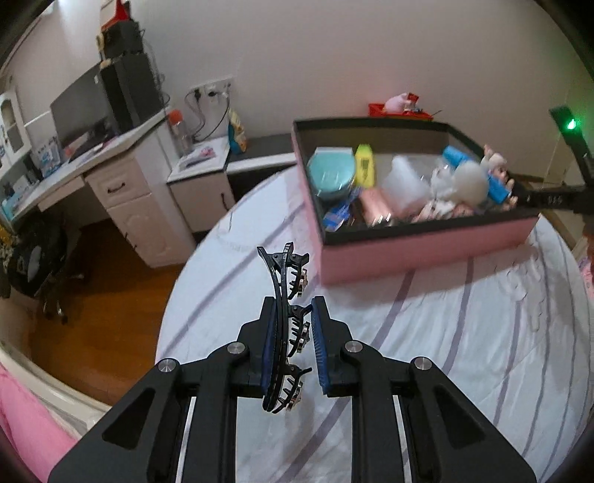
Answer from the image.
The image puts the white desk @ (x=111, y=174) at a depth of 68.2 cm.
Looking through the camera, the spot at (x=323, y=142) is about 31.0 cm away.
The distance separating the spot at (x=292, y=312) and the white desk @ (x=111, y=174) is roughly 97.1 cm.
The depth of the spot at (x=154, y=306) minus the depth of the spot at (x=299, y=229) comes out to 75.8 cm.
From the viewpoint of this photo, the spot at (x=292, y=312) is 12.1 cm away.
